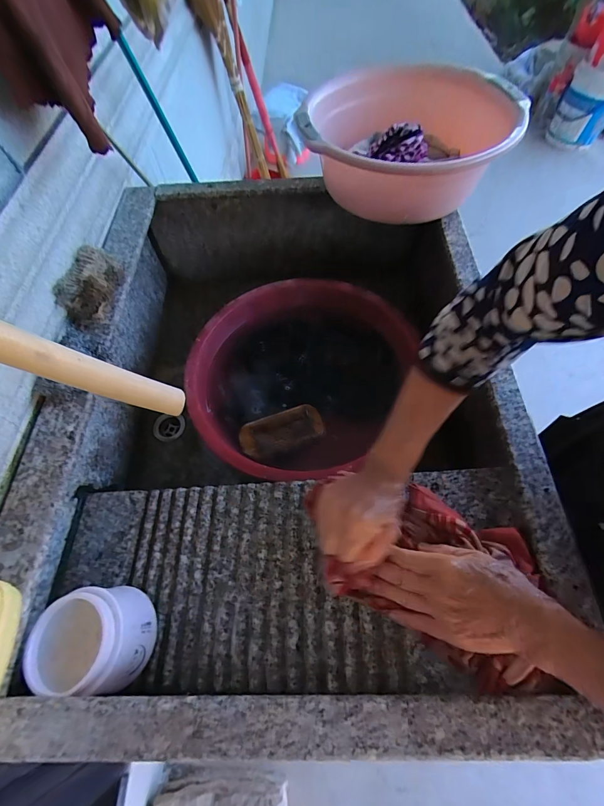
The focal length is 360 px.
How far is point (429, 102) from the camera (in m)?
0.524
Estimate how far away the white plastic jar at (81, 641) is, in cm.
36.8
